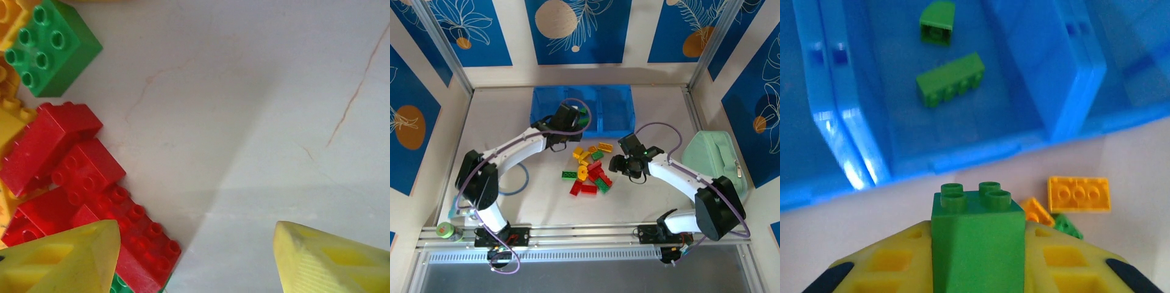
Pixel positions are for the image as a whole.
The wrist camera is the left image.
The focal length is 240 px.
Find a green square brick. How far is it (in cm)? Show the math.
Position in the image: (51, 46)
Opposite edges: (21, 81), (79, 15)
Span in the image = sqrt((79 - 21)**2 + (81 - 15)**2) = 88 px
True span ~ 5.1 cm
Distance = focal length * true span / span in the image = 240 * 5.1 / 88 = 13.9 cm
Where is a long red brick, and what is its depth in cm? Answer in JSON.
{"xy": [137, 235], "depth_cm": 14.1}
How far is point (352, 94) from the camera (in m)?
0.111
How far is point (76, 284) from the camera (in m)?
0.063
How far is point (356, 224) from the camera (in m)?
0.123
